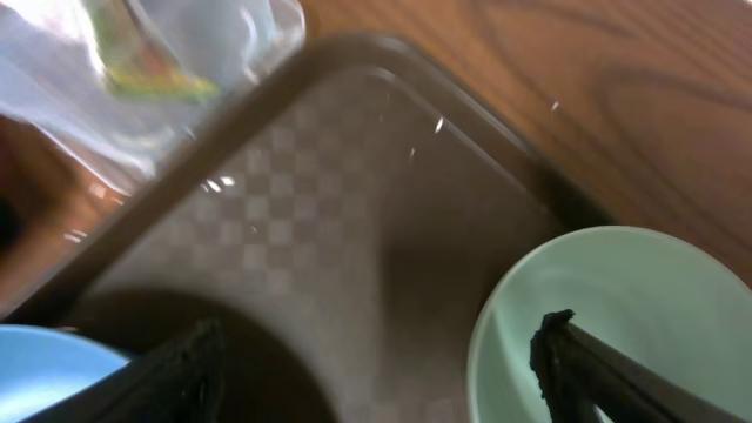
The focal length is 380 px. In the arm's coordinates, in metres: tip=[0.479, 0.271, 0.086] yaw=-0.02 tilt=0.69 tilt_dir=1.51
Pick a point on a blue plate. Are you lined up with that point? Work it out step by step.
Blue plate: pixel (55, 362)
Where the gripper would land, going straight down: (366, 331)
Offset right in the image ≈ -0.130 m
Offset up in the image ≈ -0.013 m
Image right, in the arm's axes = (cos(yaw), sin(yaw)) = (cos(-0.02), sin(-0.02)) = (1.000, -0.020)
Image up, in the arm's axes = (-sin(yaw), cos(yaw)) = (0.020, 1.000)
Move = offset right × image right + offset up × image up = -0.130 × (1.000, -0.020) + (-0.013) × (0.020, 1.000) = (-0.130, -0.010) m
Target = tip + move = (0.479, 0.271) + (-0.130, -0.010) = (0.349, 0.261) m
Distance to move = √((-0.130)² + (-0.010)²) = 0.130 m
Lined up (within 0.02 m)? 0.130 ≥ 0.02, so no
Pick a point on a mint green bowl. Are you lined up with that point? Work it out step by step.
Mint green bowl: pixel (659, 300)
Where the gripper would land, going straight down: (366, 331)
Offset right in the image ≈ 0.134 m
Offset up in the image ≈ 0.016 m
Image right, in the arm's axes = (cos(yaw), sin(yaw)) = (cos(-0.02), sin(-0.02)) = (1.000, -0.020)
Image up, in the arm's axes = (-sin(yaw), cos(yaw)) = (0.020, 1.000)
Move = offset right × image right + offset up × image up = 0.134 × (1.000, -0.020) + 0.016 × (0.020, 1.000) = (0.134, 0.013) m
Target = tip + move = (0.479, 0.271) + (0.134, 0.013) = (0.613, 0.284) m
Distance to move = √(0.134² + 0.013²) = 0.135 m
Lined up (within 0.02 m)? 0.135 ≥ 0.02, so no
